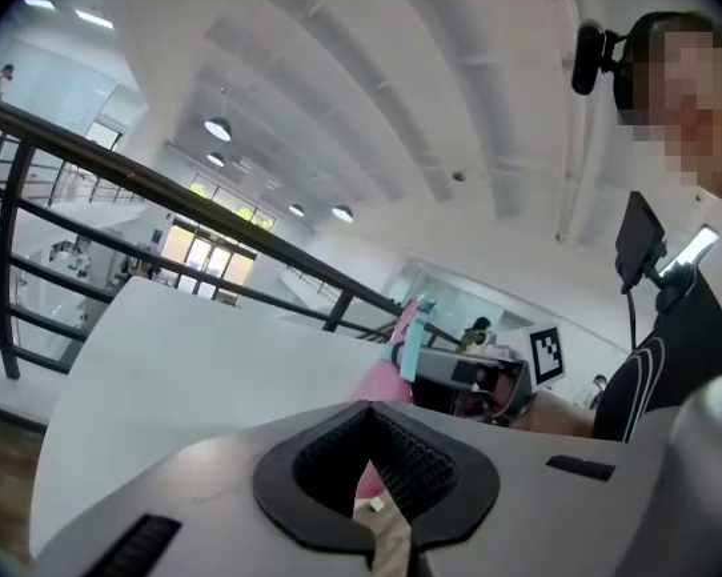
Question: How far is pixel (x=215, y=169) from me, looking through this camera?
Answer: 17.6 ft

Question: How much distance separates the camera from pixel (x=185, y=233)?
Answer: 19.5 ft

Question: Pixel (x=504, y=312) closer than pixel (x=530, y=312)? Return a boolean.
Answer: false

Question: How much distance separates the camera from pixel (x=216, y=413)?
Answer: 0.8 ft

